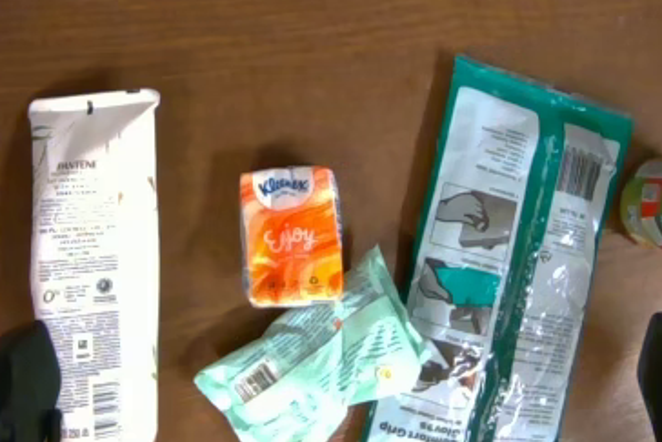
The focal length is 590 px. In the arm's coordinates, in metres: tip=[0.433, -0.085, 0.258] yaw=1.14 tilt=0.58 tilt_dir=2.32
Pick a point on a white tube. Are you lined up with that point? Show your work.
White tube: pixel (93, 130)
Where the gripper would land: (243, 230)
Offset right in the picture ≈ -0.080 m
Offset up in the picture ≈ 0.054 m
Picture right, in the arm's axes = (cos(yaw), sin(yaw)) = (cos(1.14), sin(1.14)) = (0.418, 0.909)
Picture up, in the arm's axes = (-sin(yaw), cos(yaw)) = (-0.909, 0.418)
Move = offset right × picture right + offset up × picture up = -0.080 × (0.418, 0.909) + 0.054 × (-0.909, 0.418) = (-0.083, -0.050) m
Target = tip + move = (0.433, -0.085) + (-0.083, -0.050) = (0.350, -0.135) m
Distance to move = √((-0.083)² + (-0.050)²) = 0.097 m
Lined up (within 0.02 m)? 0.097 ≥ 0.02, so no
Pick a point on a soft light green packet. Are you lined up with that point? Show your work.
Soft light green packet: pixel (333, 359)
Where the gripper would land: (243, 230)
Offset right in the picture ≈ 0.051 m
Offset up in the picture ≈ -0.071 m
Picture right, in the arm's axes = (cos(yaw), sin(yaw)) = (cos(1.14), sin(1.14)) = (0.418, 0.909)
Picture up, in the arm's axes = (-sin(yaw), cos(yaw)) = (-0.909, 0.418)
Move = offset right × picture right + offset up × picture up = 0.051 × (0.418, 0.909) + (-0.071) × (-0.909, 0.418) = (0.086, 0.017) m
Target = tip + move = (0.433, -0.085) + (0.086, 0.017) = (0.519, -0.068) m
Distance to move = √(0.086² + 0.017²) = 0.088 m
Lined up (within 0.02 m)? 0.088 ≥ 0.02, so no
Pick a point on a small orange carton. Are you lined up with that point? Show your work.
Small orange carton: pixel (291, 224)
Where the gripper would land: (243, 230)
Offset right in the picture ≈ 0.027 m
Offset up in the picture ≈ 0.004 m
Picture right, in the arm's axes = (cos(yaw), sin(yaw)) = (cos(1.14), sin(1.14)) = (0.418, 0.909)
Picture up, in the arm's axes = (-sin(yaw), cos(yaw)) = (-0.909, 0.418)
Move = offset right × picture right + offset up × picture up = 0.027 × (0.418, 0.909) + 0.004 × (-0.909, 0.418) = (0.008, 0.026) m
Target = tip + move = (0.433, -0.085) + (0.008, 0.026) = (0.441, -0.059) m
Distance to move = √(0.008² + 0.026²) = 0.027 m
Lined up (within 0.02 m)? 0.027 ≥ 0.02, so no
